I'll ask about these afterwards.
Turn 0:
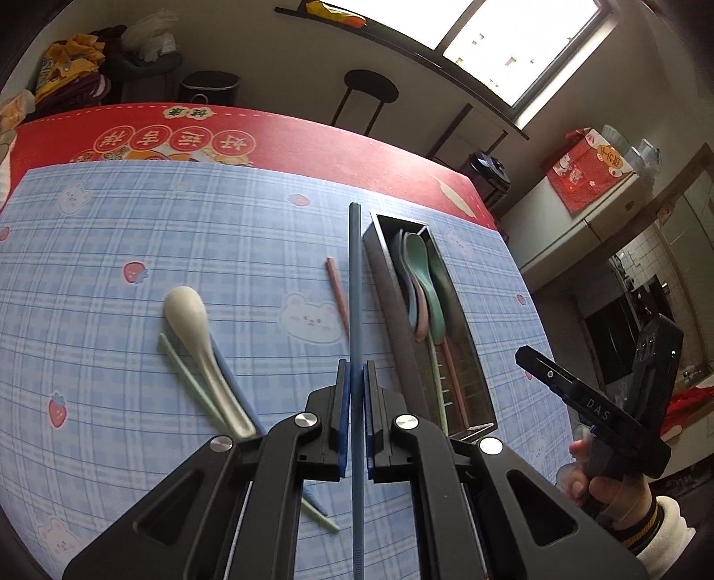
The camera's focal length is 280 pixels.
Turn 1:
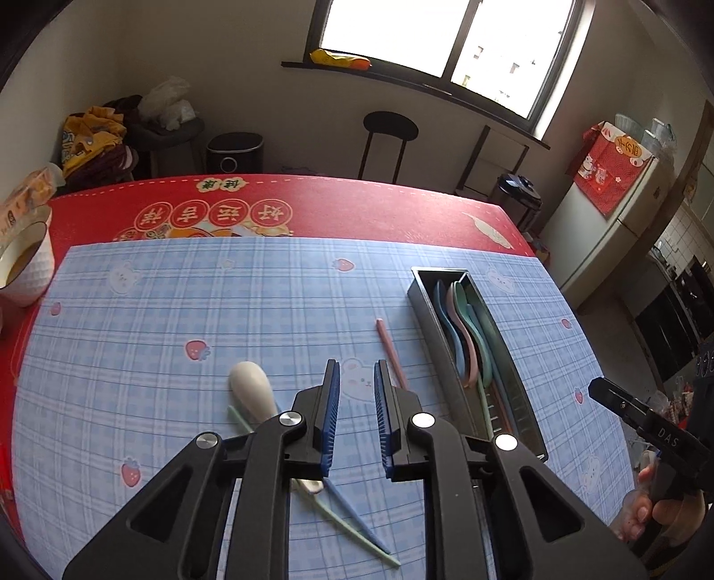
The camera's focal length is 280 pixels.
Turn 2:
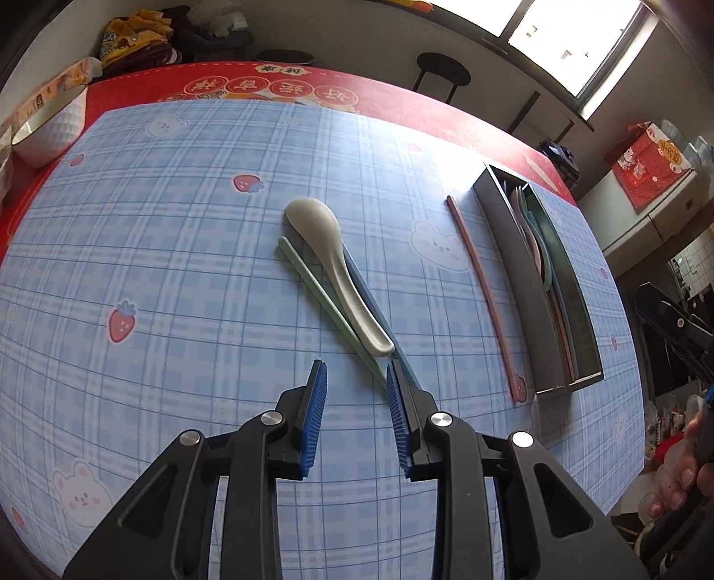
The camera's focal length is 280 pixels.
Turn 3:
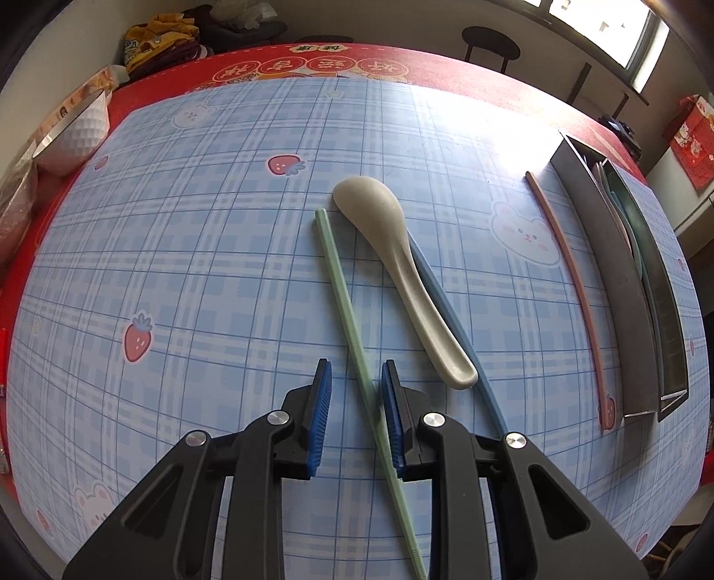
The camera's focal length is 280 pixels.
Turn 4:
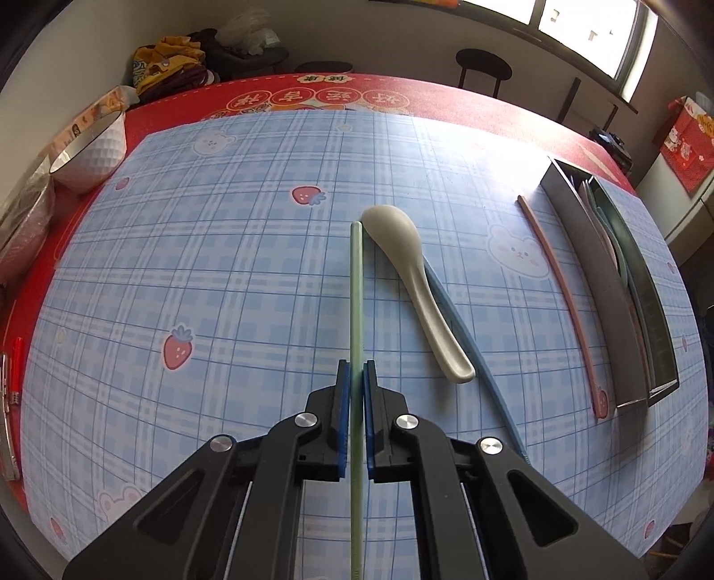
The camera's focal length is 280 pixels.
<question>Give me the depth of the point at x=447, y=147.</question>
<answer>27.5 centimeters</answer>
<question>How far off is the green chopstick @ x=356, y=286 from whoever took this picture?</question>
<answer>13.6 centimeters</answer>
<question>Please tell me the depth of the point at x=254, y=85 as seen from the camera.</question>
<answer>37.2 centimeters</answer>
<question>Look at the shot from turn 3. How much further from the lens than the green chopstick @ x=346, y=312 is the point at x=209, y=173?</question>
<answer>4.1 centimeters</answer>
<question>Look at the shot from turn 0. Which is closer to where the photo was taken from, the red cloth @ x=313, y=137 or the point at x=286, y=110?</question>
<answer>the red cloth @ x=313, y=137</answer>
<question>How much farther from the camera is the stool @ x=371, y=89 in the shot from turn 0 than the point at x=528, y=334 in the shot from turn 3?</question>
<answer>78.1 centimeters</answer>
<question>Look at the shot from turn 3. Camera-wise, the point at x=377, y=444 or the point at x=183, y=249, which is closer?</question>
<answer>the point at x=377, y=444</answer>
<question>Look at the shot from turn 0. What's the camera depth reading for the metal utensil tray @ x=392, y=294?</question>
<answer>28.8 centimeters</answer>
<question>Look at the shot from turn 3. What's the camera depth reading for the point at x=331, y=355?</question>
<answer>13.3 centimeters</answer>
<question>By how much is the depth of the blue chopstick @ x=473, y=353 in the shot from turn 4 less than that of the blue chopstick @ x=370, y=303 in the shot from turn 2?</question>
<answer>3.5 centimeters</answer>
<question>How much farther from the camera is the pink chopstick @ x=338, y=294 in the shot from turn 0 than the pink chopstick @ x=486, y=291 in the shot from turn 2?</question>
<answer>5.5 centimeters</answer>
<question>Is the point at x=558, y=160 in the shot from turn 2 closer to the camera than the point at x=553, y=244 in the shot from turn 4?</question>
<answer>no</answer>
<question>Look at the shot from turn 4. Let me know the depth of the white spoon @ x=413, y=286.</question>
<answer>17.5 centimeters</answer>
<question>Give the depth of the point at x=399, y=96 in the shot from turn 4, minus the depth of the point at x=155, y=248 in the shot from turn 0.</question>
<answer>12.4 centimeters</answer>
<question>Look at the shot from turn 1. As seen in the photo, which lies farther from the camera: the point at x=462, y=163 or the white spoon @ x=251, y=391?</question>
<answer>the point at x=462, y=163</answer>
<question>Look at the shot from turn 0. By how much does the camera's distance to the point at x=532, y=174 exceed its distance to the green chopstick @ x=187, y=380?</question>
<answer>137.7 centimeters</answer>
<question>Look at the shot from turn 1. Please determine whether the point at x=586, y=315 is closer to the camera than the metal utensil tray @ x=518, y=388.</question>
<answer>no</answer>
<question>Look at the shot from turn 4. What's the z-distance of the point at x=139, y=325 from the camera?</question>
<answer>15.8 centimeters</answer>
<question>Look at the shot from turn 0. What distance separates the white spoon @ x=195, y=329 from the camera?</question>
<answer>19.8 centimeters</answer>
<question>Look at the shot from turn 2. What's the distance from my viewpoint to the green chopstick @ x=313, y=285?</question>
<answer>18.9 centimeters</answer>
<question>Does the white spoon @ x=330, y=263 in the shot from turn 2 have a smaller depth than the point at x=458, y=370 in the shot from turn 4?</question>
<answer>no</answer>
